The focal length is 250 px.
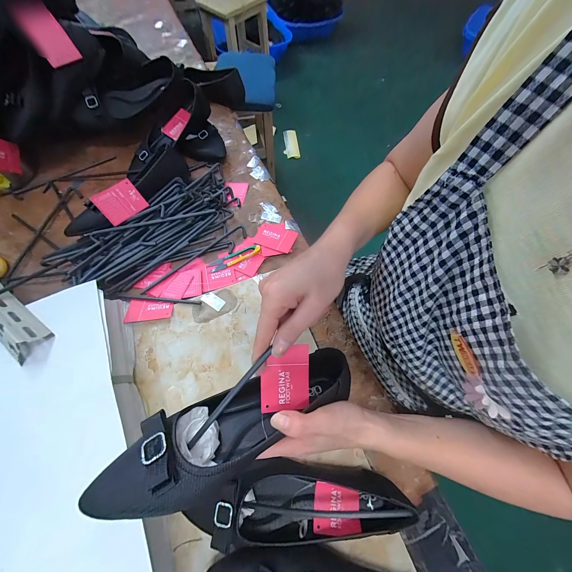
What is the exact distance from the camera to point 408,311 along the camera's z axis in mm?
268

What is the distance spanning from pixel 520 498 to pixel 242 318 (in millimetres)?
382

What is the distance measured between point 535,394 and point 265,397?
22.3 cm

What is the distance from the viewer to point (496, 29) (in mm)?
195

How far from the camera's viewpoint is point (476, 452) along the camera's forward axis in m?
0.25

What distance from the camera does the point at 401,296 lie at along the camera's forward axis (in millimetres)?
270

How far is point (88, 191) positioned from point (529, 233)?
2.381 feet

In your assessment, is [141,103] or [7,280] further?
[141,103]

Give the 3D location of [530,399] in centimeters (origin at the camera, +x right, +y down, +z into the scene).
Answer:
(16.7, 7.7, 16.9)

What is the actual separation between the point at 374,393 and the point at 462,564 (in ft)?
0.69

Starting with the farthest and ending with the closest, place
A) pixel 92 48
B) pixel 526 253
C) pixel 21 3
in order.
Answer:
pixel 92 48, pixel 21 3, pixel 526 253

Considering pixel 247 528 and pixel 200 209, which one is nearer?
pixel 247 528

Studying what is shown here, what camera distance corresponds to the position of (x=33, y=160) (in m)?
0.53

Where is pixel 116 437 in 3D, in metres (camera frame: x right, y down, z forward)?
(-0.209, 0.187, 0.307)

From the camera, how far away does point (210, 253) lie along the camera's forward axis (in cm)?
46.5

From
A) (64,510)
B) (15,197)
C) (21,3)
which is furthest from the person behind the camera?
(15,197)

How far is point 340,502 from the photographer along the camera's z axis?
30.2 cm

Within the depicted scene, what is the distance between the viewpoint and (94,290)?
35.6 centimetres

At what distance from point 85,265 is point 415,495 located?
0.60 metres

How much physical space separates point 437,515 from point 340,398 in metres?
0.24

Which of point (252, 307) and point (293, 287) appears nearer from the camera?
point (293, 287)

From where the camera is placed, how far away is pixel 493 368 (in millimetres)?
186

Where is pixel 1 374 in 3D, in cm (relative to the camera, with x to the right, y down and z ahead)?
(-34.9, 10.9, 30.5)
